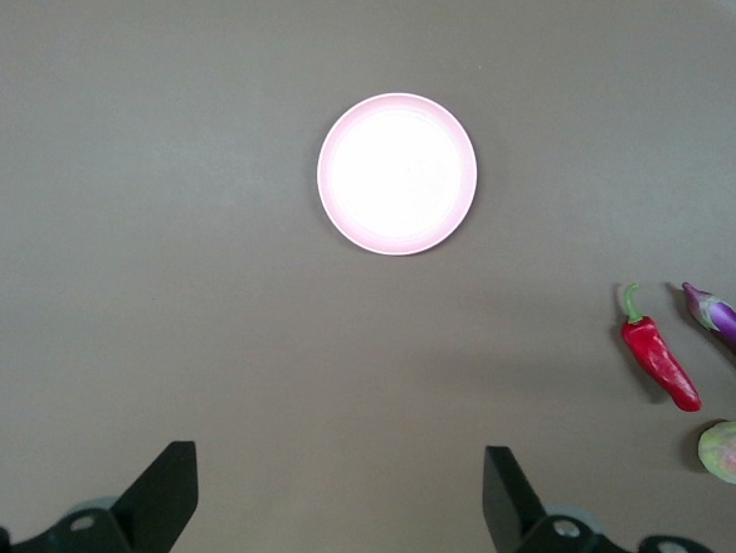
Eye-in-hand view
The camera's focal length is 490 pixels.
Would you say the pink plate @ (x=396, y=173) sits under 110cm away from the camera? Yep
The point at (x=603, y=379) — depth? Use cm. The depth is 65.1cm.
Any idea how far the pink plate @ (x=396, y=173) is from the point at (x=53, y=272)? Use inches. Around 19.3in.
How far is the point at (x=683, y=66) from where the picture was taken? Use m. I'd say 0.609m.
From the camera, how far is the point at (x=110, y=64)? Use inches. Around 25.2in.
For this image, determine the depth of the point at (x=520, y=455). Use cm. 66.3cm from the camera.
